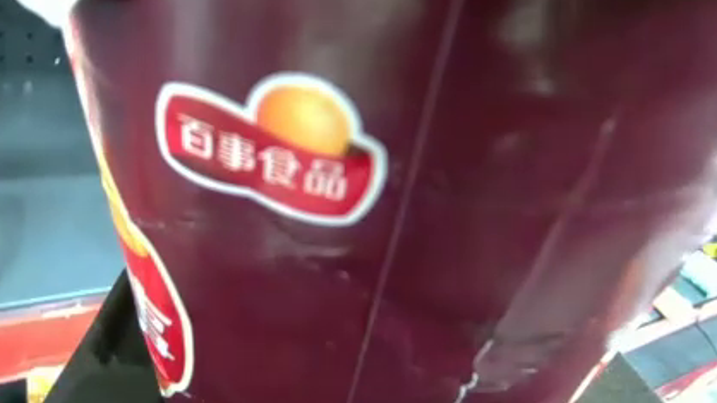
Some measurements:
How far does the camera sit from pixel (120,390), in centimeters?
7.6 centimeters

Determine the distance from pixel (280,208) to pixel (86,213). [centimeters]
37.7 centimeters

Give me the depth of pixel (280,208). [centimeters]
4.6 centimeters

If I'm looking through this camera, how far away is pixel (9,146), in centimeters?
38.7 centimeters

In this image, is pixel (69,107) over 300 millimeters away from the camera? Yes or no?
Yes

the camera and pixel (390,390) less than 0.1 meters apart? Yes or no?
Yes

